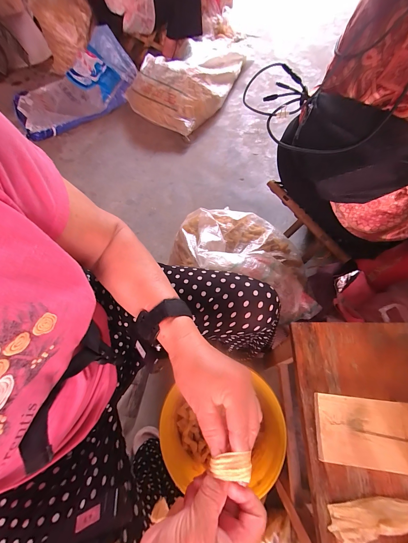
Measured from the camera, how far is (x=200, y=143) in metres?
1.203

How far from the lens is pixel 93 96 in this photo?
1314 millimetres

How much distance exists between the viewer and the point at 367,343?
364 millimetres

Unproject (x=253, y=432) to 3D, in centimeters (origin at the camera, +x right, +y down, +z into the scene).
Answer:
(4.7, 15.6, 23.3)

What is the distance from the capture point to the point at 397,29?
0.368 meters

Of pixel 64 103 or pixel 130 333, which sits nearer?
pixel 130 333

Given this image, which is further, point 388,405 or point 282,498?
point 282,498

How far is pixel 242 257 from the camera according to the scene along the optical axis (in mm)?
622

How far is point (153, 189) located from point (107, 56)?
0.806 meters

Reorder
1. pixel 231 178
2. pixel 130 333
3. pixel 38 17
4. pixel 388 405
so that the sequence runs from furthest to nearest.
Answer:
pixel 38 17 → pixel 231 178 → pixel 130 333 → pixel 388 405

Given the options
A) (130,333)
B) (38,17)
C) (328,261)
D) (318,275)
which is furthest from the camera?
(38,17)

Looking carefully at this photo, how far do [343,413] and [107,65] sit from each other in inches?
67.87

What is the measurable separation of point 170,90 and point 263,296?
3.839 ft

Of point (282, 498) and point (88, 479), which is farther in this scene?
point (282, 498)

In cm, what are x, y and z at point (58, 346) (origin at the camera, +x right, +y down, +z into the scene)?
(-14.1, 7.3, 23.5)

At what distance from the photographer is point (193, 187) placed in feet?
3.590

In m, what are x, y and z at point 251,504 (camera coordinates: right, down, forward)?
(0.044, 0.213, 0.222)

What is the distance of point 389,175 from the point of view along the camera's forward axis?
0.429 metres

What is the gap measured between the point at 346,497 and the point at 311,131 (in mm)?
598

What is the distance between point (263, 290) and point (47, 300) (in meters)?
0.277

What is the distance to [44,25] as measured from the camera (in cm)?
138.1

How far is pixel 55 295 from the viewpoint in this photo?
22.7 centimetres

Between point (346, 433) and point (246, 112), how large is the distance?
54.31 inches
